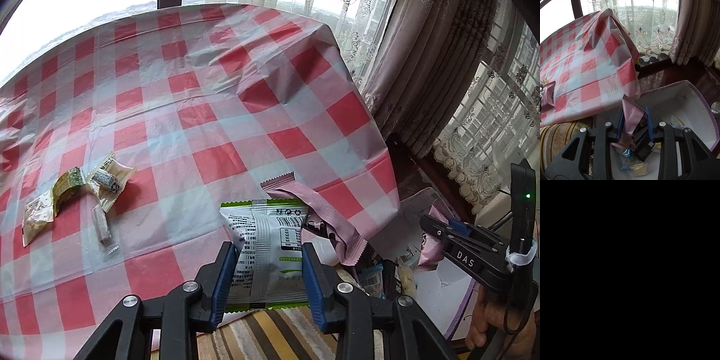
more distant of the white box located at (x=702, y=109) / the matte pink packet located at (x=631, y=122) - The white box
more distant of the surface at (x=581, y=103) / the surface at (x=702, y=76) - The surface at (x=702, y=76)
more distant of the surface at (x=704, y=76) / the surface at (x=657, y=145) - The surface at (x=704, y=76)
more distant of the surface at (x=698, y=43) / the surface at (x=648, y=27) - The surface at (x=698, y=43)
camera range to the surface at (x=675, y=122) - 25 centimetres
